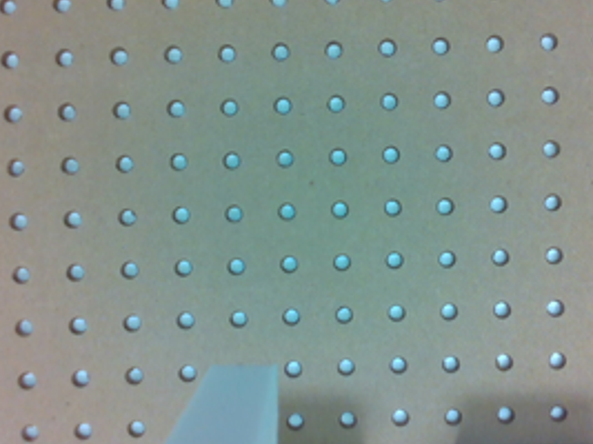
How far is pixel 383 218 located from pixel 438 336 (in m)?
0.061

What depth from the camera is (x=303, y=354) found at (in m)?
0.319

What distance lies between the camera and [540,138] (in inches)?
12.36

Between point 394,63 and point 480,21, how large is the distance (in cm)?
4.4

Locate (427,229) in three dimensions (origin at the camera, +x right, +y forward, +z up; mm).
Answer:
(61, 316, -4)

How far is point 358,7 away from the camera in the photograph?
1.024 feet

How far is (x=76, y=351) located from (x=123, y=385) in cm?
2.6

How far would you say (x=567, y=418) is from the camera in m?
0.320

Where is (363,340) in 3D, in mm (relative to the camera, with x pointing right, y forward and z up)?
(31, 319, -55)

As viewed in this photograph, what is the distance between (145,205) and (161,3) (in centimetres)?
9.3

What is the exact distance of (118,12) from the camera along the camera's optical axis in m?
0.314

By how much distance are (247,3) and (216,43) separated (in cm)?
2.3

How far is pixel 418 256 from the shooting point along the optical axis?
317 mm

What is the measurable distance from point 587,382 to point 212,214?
19.2 centimetres

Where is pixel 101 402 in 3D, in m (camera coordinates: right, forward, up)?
(-0.090, 0.321, -0.084)

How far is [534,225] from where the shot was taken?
31.6 centimetres

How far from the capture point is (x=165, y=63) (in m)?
0.314

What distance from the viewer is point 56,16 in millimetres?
314
